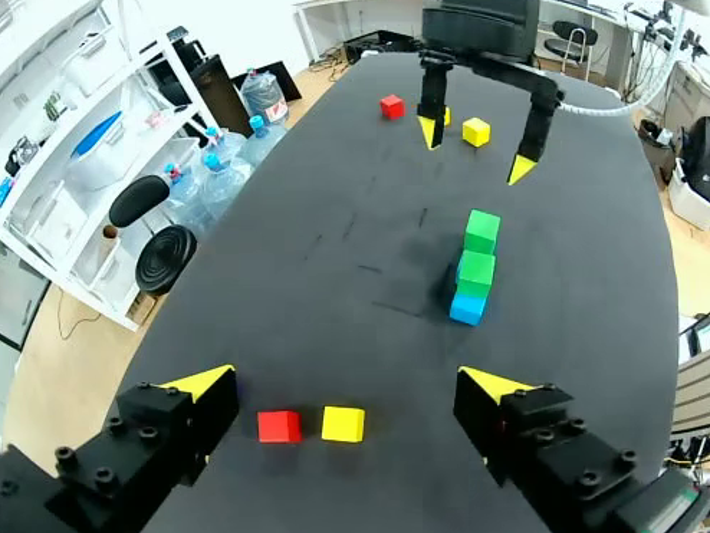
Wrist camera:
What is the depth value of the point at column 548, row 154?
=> 0.377 m
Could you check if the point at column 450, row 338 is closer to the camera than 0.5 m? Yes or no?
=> yes
